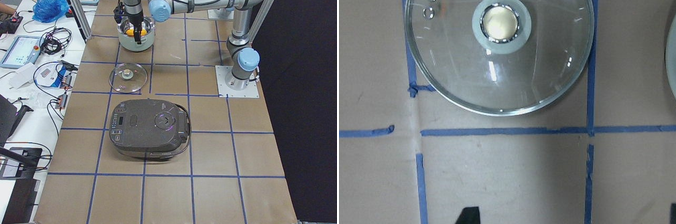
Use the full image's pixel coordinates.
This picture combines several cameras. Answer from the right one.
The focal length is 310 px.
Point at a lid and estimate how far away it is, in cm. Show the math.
Pixel: (547, 61)
Endpoints: (405, 28), (593, 28)
Size in the image = 593 - 405 = 188 px
True size ≈ 24.2 cm
Distance = focal length * true size / size in the image = 310 * 24.2 / 188 = 39.9 cm
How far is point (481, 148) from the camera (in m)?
0.436
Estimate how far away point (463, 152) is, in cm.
43.5
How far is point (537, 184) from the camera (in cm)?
45.3
